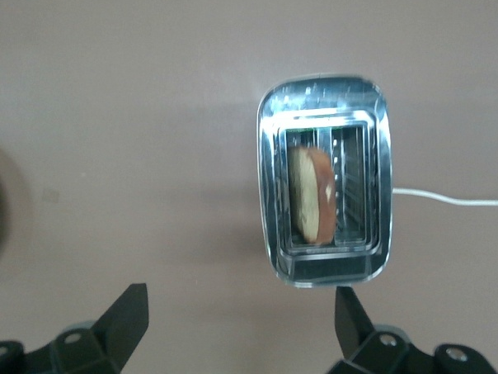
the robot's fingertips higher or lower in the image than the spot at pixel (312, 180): lower
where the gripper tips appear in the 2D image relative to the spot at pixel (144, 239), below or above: below
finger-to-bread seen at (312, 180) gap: 7 inches
